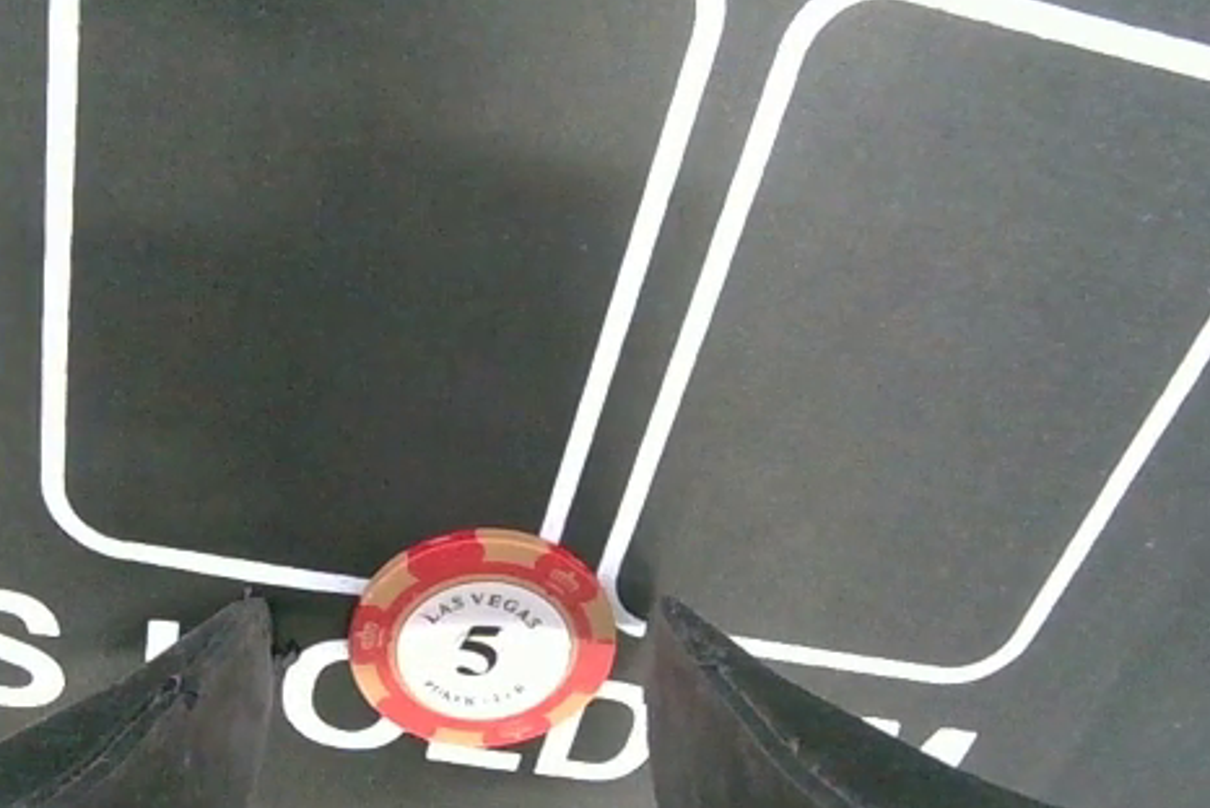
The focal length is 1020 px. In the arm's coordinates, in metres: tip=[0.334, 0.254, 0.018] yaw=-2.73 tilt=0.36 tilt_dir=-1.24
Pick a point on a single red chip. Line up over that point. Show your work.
Single red chip: pixel (484, 637)
Spot straight below the gripper: (453, 621)
Gap right in the picture ≈ 0.005 m
Gap up in the picture ≈ -0.003 m
Picture right, in the arm's axes = (cos(yaw), sin(yaw)) = (cos(-2.73), sin(-2.73)) = (-0.916, -0.400)
Picture up, in the arm's axes = (-sin(yaw), cos(yaw)) = (0.400, -0.916)
Move = gap right × picture right + gap up × picture up = 0.005 × (-0.916, -0.400) + (-0.003) × (0.400, -0.916) = (-0.006, 0.001) m
Target = tip + move = (0.334, 0.254) + (-0.006, 0.001) = (0.328, 0.255) m
Distance to move = √((-0.006)² + 0.001²) = 0.006 m
Already lined up (within 0.02 m)? 0.006 < 0.02, so yes
